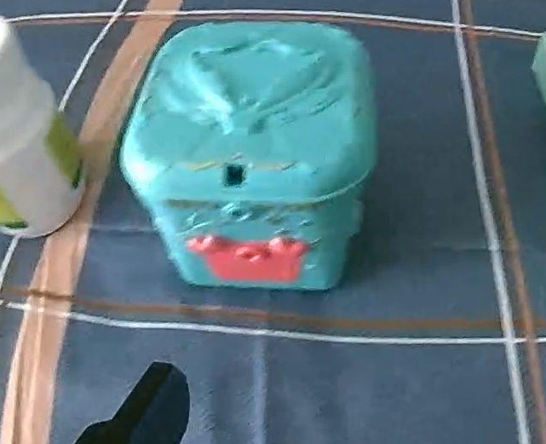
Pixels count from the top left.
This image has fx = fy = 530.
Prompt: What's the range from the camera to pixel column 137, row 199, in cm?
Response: The camera is 25.3 cm from pixel column 137, row 199.

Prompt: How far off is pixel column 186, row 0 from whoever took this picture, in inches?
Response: Looks like 13.6 in.

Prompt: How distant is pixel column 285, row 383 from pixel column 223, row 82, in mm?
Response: 113 mm

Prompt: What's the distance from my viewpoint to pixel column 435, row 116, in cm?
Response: About 26.9 cm from the camera.

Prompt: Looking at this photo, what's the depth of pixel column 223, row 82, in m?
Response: 0.168 m, roughly.

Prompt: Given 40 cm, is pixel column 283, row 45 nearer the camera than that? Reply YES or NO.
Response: YES

